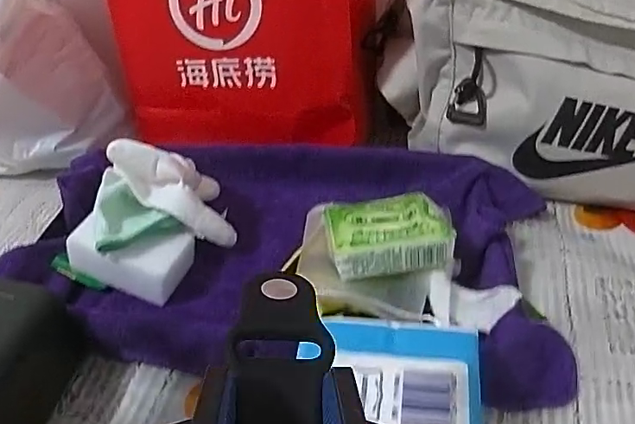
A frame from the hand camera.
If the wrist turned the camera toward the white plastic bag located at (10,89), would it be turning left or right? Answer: Left
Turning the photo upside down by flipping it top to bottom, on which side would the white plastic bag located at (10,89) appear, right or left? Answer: Left
